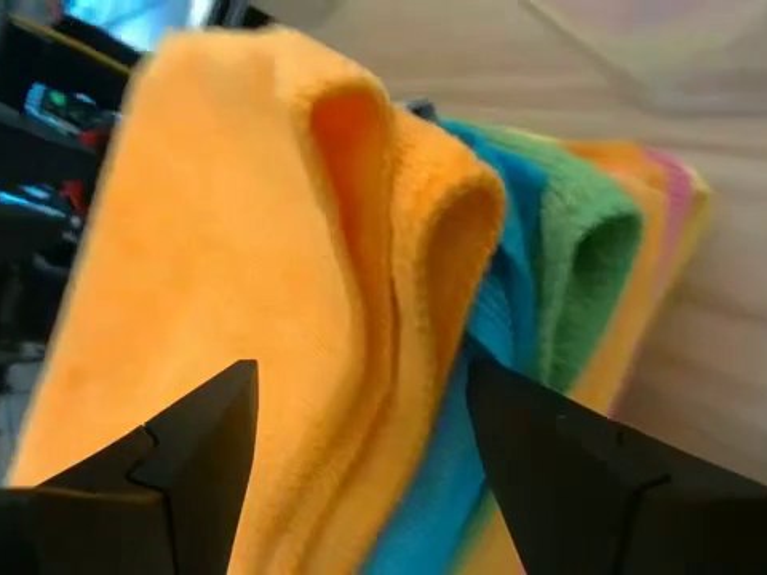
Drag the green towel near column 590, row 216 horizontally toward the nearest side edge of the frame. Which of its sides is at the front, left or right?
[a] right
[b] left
[a]
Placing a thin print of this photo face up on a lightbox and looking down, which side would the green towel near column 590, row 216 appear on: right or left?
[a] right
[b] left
[a]
